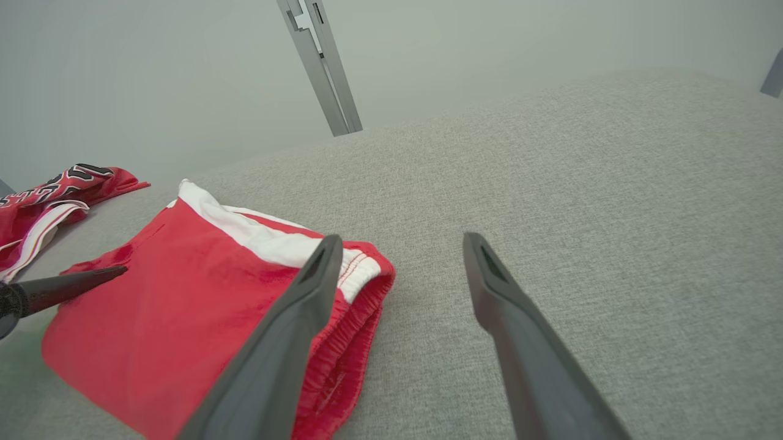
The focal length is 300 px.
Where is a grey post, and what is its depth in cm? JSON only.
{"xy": [320, 66], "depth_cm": 62.3}
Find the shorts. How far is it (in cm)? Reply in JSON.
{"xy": [183, 294], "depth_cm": 20.9}
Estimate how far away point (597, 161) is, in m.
0.242
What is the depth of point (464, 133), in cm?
32.5
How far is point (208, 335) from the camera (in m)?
0.177
